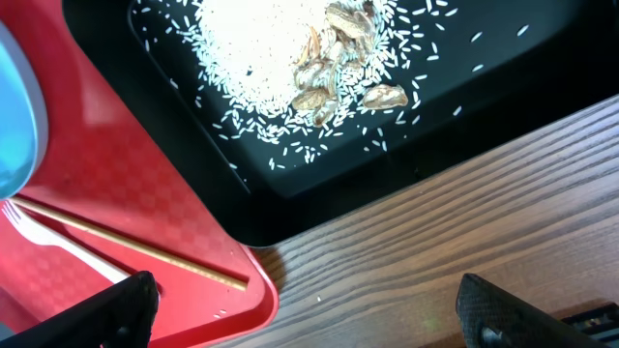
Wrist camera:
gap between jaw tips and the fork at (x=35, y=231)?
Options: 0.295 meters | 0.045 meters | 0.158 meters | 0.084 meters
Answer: 0.295 meters
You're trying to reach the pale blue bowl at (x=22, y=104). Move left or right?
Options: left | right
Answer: left
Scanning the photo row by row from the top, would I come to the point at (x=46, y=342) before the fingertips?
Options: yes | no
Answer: no
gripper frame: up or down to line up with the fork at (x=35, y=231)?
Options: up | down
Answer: down
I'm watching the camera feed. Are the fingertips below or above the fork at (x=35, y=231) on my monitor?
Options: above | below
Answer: below
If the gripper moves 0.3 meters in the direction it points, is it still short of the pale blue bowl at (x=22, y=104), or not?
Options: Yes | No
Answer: No
